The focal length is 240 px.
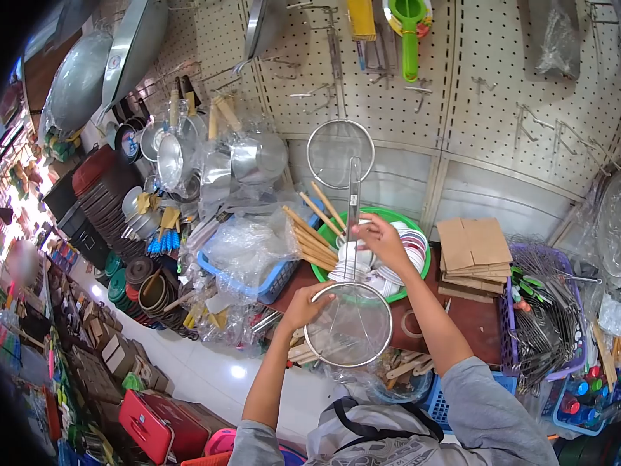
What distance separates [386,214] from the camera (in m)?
0.743

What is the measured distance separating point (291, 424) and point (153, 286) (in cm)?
131.1

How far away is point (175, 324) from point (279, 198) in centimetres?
108.8

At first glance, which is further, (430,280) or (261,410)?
(430,280)

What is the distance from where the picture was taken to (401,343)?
61.6 centimetres

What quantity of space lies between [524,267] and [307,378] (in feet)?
4.130

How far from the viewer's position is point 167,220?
38.92 inches

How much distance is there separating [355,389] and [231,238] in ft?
3.688

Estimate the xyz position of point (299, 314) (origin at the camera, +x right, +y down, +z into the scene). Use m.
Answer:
(-0.025, 0.164, 0.464)

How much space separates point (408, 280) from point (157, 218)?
3.584 ft

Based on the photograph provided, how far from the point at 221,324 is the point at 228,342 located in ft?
0.394

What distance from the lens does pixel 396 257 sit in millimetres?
418

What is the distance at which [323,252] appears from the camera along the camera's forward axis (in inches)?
26.11

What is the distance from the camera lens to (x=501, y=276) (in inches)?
19.21

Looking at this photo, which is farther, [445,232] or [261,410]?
[445,232]

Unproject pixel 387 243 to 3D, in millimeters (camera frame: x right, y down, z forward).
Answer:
(143, 19, 429)

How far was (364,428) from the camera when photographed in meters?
0.330

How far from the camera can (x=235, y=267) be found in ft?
2.199

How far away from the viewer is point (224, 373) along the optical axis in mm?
1415

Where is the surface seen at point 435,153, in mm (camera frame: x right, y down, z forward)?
(323, -211, 539)

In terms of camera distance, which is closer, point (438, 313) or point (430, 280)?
point (438, 313)
